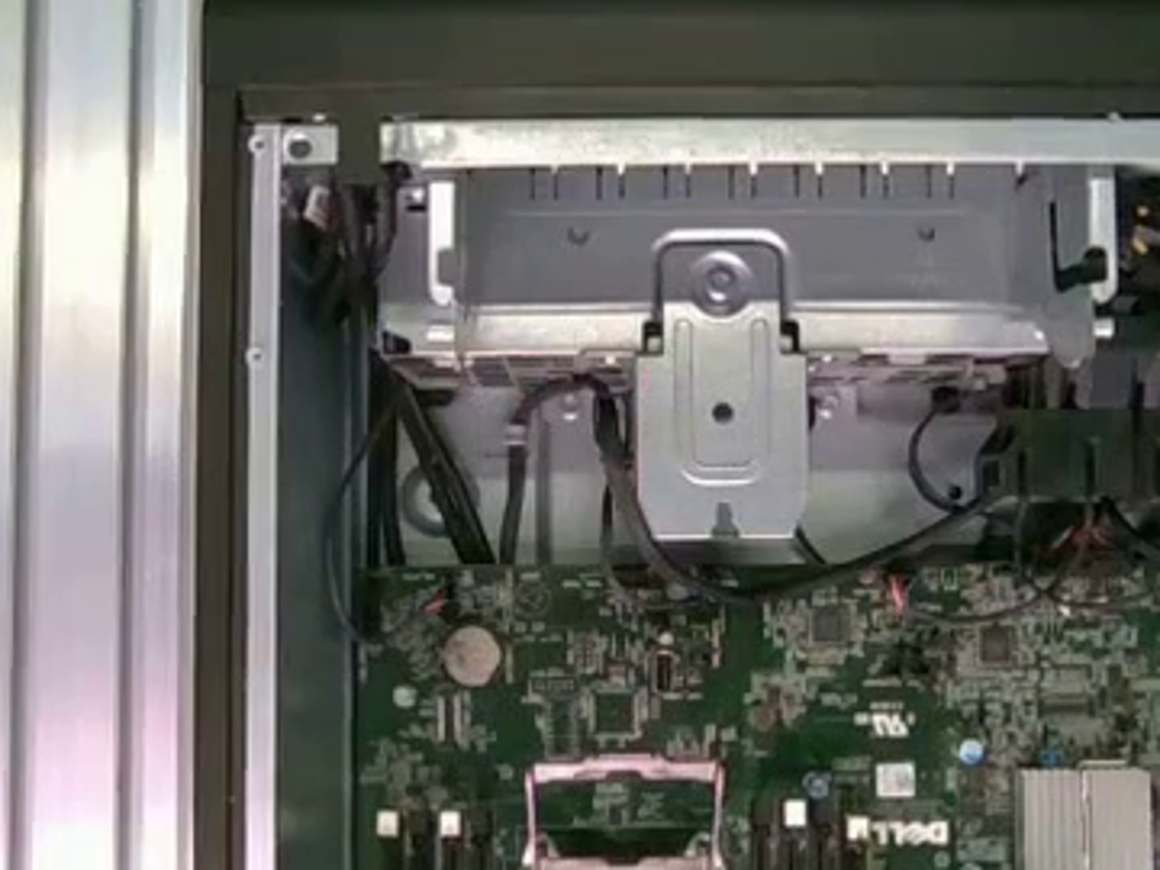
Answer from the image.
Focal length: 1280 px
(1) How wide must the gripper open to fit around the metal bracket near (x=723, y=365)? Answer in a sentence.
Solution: The metal bracket near (x=723, y=365) measures 4.8 cm across.
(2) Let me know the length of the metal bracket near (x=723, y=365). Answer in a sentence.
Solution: The longest measurement of the metal bracket near (x=723, y=365) is around 8.8 cm.
